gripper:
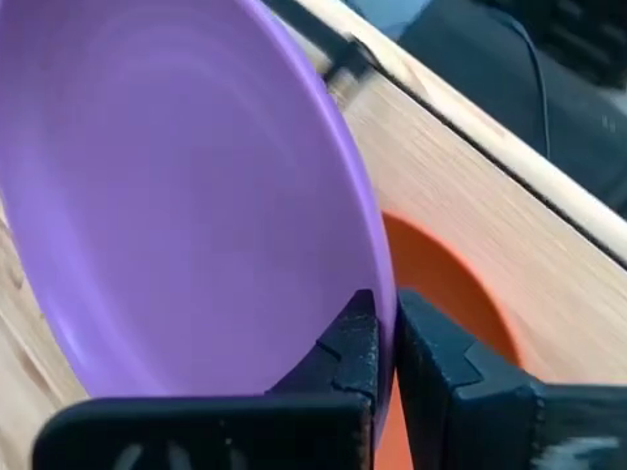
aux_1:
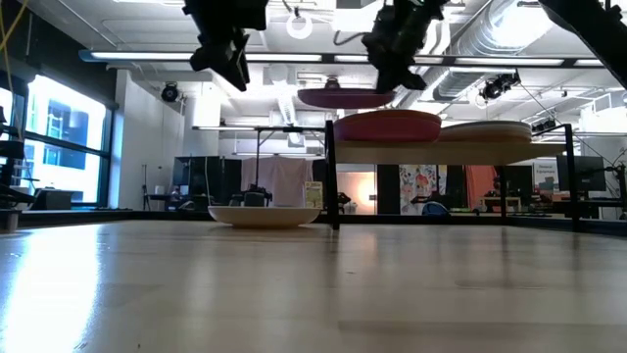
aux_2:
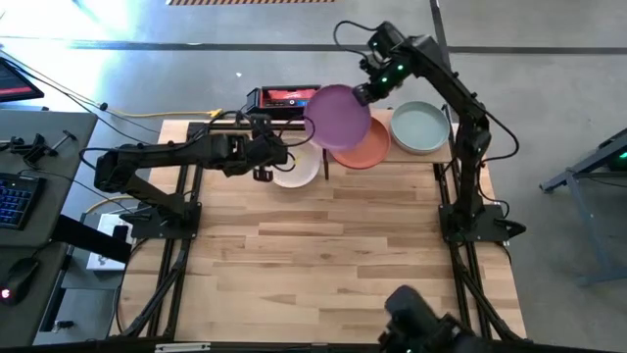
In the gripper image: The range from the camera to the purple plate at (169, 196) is 16.5cm.
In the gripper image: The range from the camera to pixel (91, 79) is 16.7cm.
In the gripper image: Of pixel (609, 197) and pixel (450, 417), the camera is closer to pixel (450, 417).
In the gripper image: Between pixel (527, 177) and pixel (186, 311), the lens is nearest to pixel (186, 311).
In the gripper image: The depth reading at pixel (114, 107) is 16.7cm.
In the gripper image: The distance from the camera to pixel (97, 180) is 18.5cm.
